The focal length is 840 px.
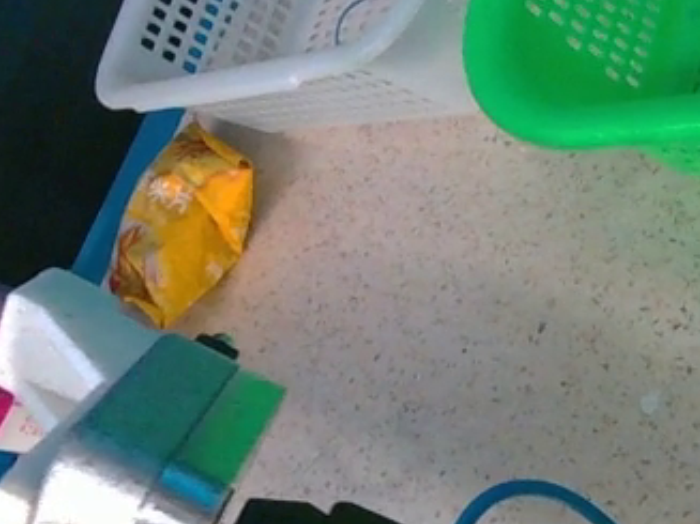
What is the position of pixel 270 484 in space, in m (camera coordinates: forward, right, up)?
(0.435, -0.041, -0.116)

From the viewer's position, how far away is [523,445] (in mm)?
340

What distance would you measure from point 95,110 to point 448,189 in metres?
0.386

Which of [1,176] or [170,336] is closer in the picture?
[170,336]

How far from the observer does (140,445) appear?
117mm

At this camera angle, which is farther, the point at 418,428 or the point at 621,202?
the point at 418,428

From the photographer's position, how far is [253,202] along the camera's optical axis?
1.809ft

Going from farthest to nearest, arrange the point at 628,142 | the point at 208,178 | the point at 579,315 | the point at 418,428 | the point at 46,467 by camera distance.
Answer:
the point at 208,178, the point at 418,428, the point at 579,315, the point at 628,142, the point at 46,467

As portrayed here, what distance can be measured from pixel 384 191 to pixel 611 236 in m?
0.150

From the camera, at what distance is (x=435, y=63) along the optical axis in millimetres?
375

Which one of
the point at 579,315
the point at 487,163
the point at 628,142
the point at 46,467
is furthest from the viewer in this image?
the point at 487,163

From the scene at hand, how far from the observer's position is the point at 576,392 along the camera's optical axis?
33.3 centimetres

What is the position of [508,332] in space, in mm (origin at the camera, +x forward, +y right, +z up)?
(369, 71, -32)

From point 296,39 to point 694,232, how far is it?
332 millimetres

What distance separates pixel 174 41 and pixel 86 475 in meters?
0.468

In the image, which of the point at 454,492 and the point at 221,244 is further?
the point at 221,244

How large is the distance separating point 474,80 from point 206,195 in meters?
0.245

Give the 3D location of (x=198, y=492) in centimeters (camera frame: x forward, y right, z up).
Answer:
(11.4, -2.1, -3.2)

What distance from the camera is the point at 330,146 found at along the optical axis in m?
0.518

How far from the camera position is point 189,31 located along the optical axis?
54.8 cm

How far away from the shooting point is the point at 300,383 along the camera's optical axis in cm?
45.1

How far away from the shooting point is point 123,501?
4.47 inches

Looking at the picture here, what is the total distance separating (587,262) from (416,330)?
0.094 m
